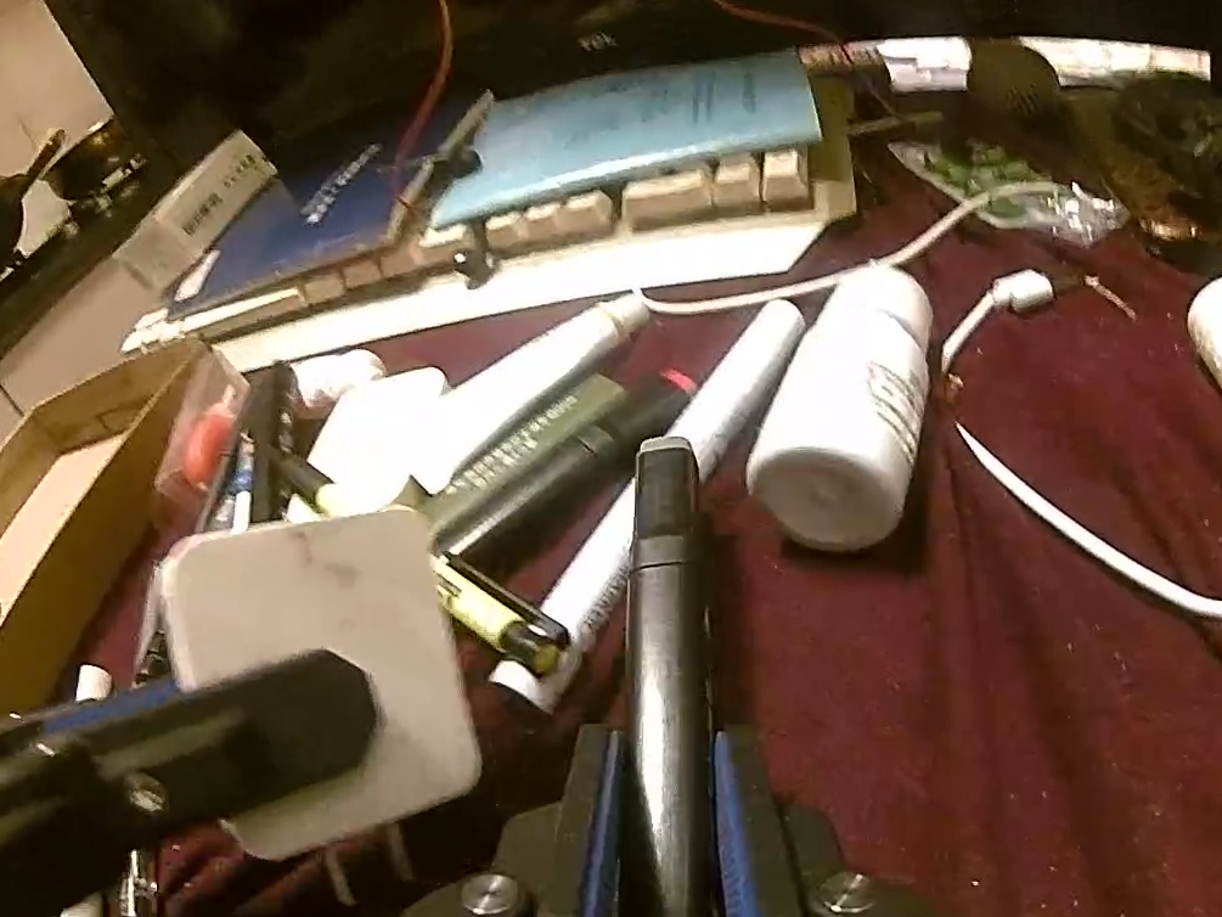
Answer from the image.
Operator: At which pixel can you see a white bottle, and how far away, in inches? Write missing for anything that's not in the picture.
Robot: (x=849, y=414), 6 inches
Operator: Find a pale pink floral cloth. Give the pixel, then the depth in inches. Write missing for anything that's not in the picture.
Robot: missing
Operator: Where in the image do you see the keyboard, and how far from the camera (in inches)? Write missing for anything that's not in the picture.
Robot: (x=621, y=209), 11 inches
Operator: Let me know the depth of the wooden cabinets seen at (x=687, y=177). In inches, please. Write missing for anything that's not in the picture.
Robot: missing
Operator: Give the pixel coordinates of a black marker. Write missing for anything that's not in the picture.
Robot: (x=664, y=769)
